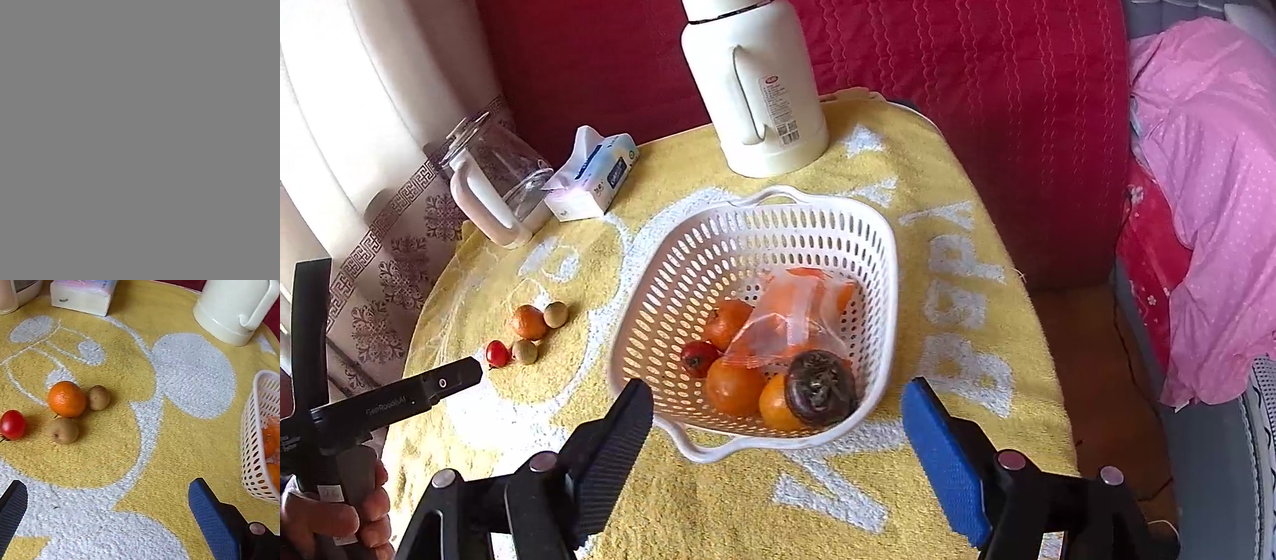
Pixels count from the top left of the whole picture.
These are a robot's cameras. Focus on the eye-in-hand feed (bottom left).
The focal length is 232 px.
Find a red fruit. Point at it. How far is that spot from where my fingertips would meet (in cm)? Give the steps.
Where the fingertips would meet: at (107, 479), depth ≈ 13.1 cm
Red fruit: at (12, 425), depth ≈ 20.8 cm
Ahead = object depth - fingertip depth = 20.8 - 13.1 = 7.7 cm
Right of the fingertips ≈ -9.0 cm
Down from the fingertips ≈ -2.9 cm
Straight-line distance = sqrt(ahead^2 + right^2 + down^2) = sqrt(7.7^2 + (-9.0)^2 + (-2.9)^2) = 12.2 cm
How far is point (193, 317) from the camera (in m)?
0.38
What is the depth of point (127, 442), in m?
0.24
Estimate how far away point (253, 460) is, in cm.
19.1
